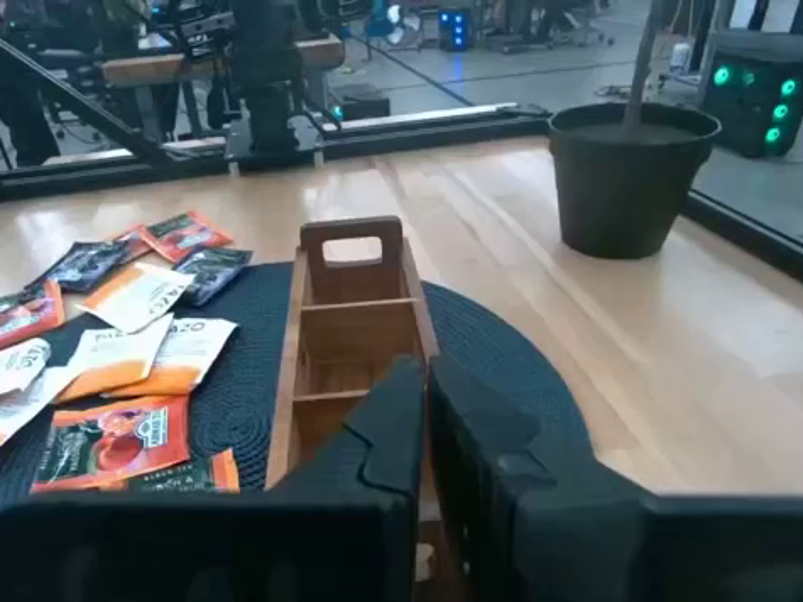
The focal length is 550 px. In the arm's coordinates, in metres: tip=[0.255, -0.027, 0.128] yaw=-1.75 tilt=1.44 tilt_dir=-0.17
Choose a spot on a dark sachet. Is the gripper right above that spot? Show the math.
Dark sachet: pixel (212, 264)
Going straight down, the gripper lands: below the image
Gap right in the image ≈ -0.157 m
Gap up in the image ≈ 0.344 m
Image right, in the arm's axes = (cos(yaw), sin(yaw)) = (cos(-1.75), sin(-1.75)) = (-0.178, -0.984)
Image up, in the arm's axes = (-sin(yaw), cos(yaw)) = (0.984, -0.178)
Move = gap right · image right + gap up · image up = -0.157 · (-0.178, -0.984) + 0.344 · (0.984, -0.178) = (0.366, 0.093) m
Goal = tip + move = (0.255, -0.027) + (0.366, 0.093) = (0.621, 0.066) m
Length of the move = √(0.366² + 0.093²) = 0.378 m
Lined up (within 0.02 m)? 0.378 ≥ 0.02, so no
